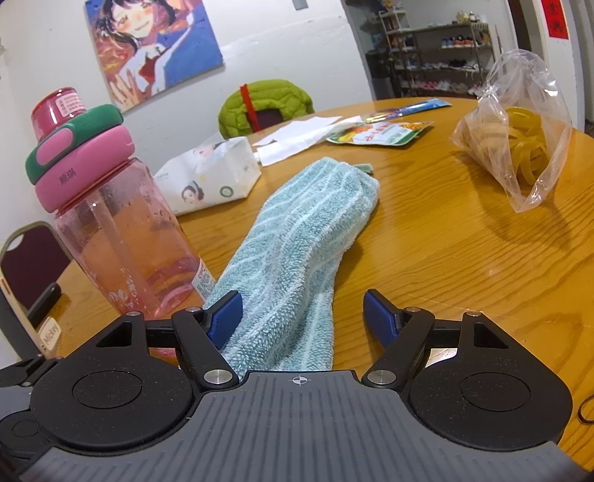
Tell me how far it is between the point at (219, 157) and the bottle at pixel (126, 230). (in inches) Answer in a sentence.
Measured in 3D, the distance from the point at (219, 157) to the bottle at pixel (126, 230) is 9.2 inches.
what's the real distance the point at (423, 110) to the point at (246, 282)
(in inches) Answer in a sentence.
The distance separating the point at (423, 110) and the point at (246, 282) is roughly 19.9 inches.
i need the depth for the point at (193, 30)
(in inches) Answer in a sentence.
The distance from the camera to the point at (193, 30) is 45.8 inches.
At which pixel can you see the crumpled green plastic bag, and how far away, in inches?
I don't see a crumpled green plastic bag.
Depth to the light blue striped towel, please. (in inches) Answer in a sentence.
From the lens, the light blue striped towel is about 6.0 inches away.
